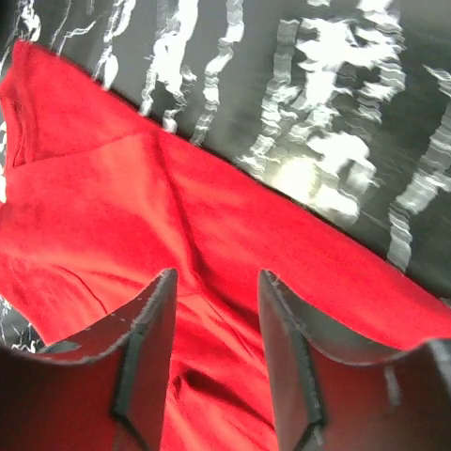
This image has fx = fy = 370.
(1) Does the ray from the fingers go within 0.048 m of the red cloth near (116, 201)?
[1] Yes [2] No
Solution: 2
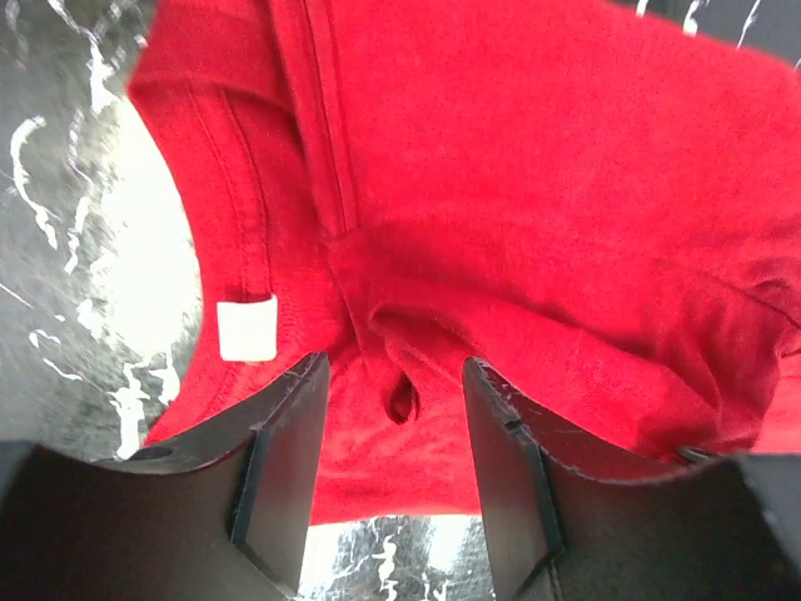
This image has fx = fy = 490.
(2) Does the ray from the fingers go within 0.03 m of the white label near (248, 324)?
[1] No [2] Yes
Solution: 1
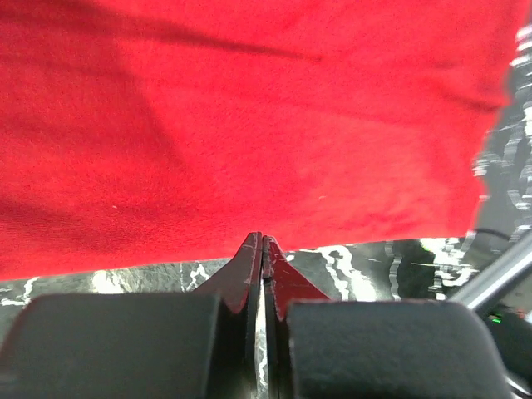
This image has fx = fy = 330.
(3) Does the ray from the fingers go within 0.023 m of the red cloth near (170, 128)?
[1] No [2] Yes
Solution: 1
